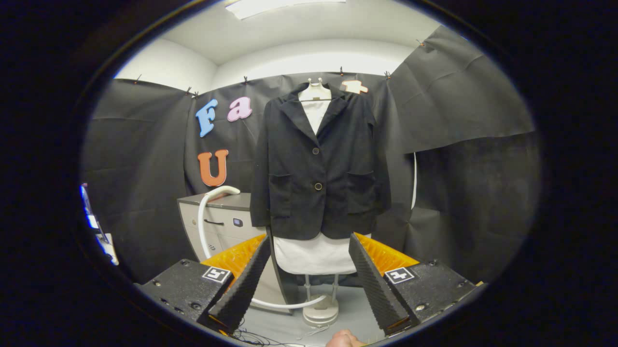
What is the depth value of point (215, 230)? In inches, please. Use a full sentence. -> In camera coordinates, point (215, 230) has a depth of 21.6 in.
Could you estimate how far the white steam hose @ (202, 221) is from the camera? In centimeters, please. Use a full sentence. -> From where the picture was taken, the white steam hose @ (202, 221) is about 46.7 cm away.
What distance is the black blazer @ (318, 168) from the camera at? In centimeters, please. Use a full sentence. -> The distance from the camera to the black blazer @ (318, 168) is 48.7 cm.
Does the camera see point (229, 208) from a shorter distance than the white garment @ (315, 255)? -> no
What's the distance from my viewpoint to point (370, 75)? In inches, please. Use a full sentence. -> Point (370, 75) appears at a camera distance of 36.7 in.
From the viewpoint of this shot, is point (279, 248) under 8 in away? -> no
